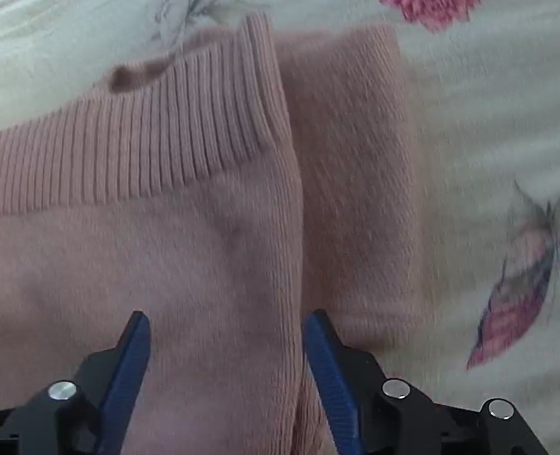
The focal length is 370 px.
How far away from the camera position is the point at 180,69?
0.198 meters

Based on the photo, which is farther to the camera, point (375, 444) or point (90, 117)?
point (90, 117)

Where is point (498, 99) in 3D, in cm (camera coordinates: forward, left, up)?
(15.3, -11.0, 6.1)

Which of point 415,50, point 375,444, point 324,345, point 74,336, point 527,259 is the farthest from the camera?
point 74,336

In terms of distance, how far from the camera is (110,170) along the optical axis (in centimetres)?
20.7

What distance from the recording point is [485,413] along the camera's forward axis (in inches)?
2.75

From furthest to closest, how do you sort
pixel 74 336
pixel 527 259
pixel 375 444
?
pixel 74 336
pixel 527 259
pixel 375 444

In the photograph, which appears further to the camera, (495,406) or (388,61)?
(388,61)

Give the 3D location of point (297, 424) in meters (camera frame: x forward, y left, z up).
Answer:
(0.157, -0.011, -0.092)

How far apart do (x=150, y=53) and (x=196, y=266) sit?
0.528ft

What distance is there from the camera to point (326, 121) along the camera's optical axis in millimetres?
161

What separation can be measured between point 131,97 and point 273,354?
0.178 meters

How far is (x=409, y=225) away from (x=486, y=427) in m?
0.098

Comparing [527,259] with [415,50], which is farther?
[415,50]

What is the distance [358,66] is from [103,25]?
236mm

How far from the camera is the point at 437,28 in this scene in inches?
6.61

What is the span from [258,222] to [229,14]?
149 millimetres

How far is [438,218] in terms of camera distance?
0.157m

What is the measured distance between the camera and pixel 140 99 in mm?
211

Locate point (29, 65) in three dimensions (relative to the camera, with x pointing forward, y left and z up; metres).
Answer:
(0.273, 0.237, 0.159)

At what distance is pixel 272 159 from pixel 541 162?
130 millimetres

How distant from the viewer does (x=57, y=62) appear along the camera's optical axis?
26.4 cm

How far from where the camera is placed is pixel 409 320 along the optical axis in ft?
0.493
